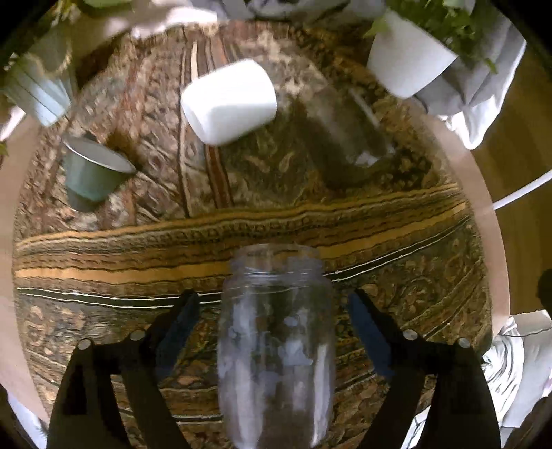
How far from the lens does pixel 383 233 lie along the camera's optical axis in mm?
187

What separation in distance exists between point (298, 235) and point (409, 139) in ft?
0.778

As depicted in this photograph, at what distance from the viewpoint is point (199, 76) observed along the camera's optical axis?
0.212 meters

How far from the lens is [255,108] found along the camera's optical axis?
0.151 meters

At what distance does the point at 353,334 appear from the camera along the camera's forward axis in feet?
0.512

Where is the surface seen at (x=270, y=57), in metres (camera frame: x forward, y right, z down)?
(0.247, -0.005, -0.279)

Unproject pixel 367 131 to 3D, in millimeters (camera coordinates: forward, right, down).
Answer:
(157, 82, -91)

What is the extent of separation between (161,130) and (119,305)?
17.2 cm

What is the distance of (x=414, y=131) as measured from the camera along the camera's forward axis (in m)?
0.252

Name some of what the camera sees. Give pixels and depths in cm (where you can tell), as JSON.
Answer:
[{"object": "white cup", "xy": [229, 102], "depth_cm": 13.9}, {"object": "green cup", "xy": [95, 172]}, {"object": "clear glass jar-like cup", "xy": [276, 342]}]

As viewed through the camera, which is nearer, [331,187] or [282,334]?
[282,334]

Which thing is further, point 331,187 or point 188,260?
point 331,187

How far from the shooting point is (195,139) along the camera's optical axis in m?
0.182

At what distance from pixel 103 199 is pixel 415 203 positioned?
1.066ft

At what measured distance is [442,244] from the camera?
0.656 ft

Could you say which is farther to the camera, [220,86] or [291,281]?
[220,86]

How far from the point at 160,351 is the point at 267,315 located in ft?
0.163

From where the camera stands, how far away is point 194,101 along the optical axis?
0.432ft
